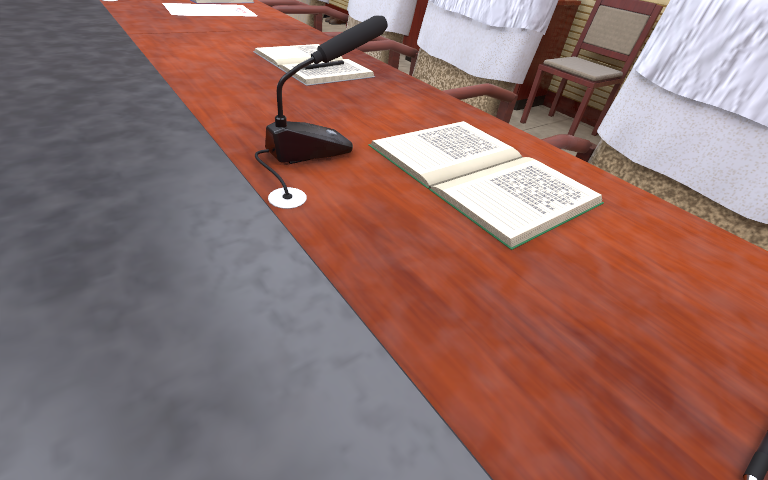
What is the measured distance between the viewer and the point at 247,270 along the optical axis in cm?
42.1

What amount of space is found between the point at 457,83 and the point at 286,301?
1.50 m

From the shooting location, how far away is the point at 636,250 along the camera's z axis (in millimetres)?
551

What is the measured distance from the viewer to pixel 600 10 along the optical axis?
2743 millimetres

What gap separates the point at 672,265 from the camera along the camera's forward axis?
53.3 cm

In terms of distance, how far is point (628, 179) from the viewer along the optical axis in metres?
1.08

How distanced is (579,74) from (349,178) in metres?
2.60

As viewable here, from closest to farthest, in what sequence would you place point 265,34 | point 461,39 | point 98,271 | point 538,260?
point 98,271 → point 538,260 → point 265,34 → point 461,39

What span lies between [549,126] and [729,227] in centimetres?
234.0

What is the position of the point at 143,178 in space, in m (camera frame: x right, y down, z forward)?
(-0.332, -0.085, 0.534)

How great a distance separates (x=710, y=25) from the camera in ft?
2.91

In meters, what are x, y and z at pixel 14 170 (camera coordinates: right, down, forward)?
(-0.492, -0.093, 0.516)

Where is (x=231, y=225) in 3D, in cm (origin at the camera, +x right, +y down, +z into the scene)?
(-18.8, -1.8, 47.7)

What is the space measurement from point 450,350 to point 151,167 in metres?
0.49

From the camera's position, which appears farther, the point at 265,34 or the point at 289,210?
the point at 265,34

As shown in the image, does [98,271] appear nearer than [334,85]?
Yes

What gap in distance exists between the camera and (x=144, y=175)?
540 millimetres

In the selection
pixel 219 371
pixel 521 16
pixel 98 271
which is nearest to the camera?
pixel 219 371

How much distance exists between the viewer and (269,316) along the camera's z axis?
0.38m

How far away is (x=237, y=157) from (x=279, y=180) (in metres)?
0.12

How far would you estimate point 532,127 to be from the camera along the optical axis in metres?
2.99

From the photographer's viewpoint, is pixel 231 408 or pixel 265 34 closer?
pixel 231 408

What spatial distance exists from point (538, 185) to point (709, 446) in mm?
409
